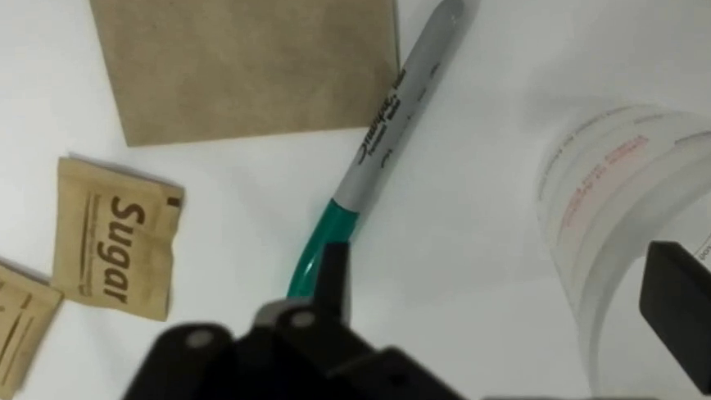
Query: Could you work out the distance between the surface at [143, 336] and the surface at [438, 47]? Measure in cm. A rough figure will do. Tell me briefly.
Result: Approximately 17 centimeters.
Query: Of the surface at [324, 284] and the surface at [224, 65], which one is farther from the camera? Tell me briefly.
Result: The surface at [224, 65], I'd say.
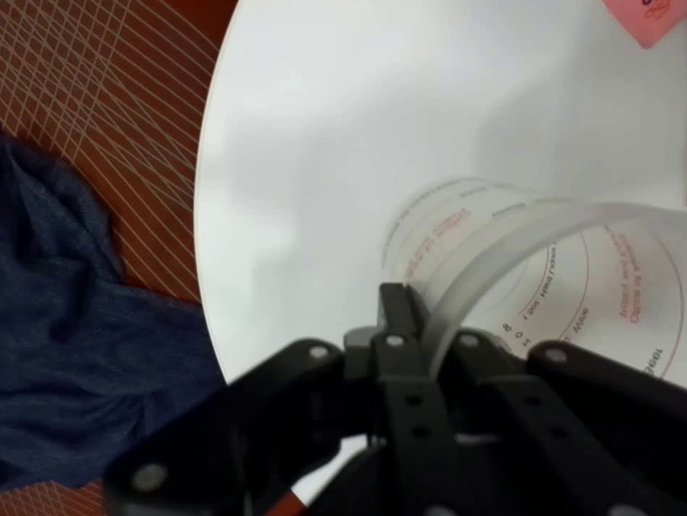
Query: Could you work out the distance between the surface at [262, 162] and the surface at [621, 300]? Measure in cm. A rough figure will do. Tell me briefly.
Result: Approximately 19 centimeters.
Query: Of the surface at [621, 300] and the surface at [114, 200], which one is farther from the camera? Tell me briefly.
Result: The surface at [114, 200], I'd say.
